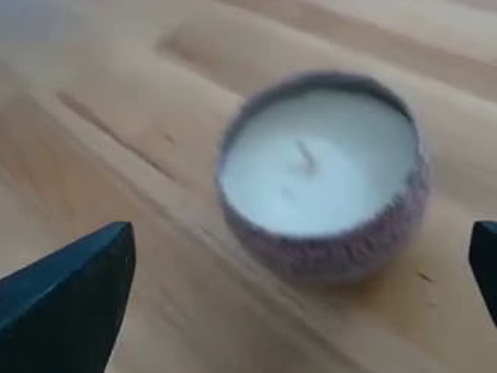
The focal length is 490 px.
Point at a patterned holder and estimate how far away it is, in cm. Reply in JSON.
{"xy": [336, 258], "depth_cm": 12.8}
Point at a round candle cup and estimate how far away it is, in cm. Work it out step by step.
Pixel: (322, 162)
Opposite edges: (223, 212), (421, 146)
Apparent size = √((421 - 223)² + (212 - 146)²) = 209 px
Real size ≈ 5.8 cm
Depth = focal length × real size / apparent size = 490 × 5.8 / 209 = 13.6 cm
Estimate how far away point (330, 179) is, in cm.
13.7
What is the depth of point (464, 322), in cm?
13.5
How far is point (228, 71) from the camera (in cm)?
21.8
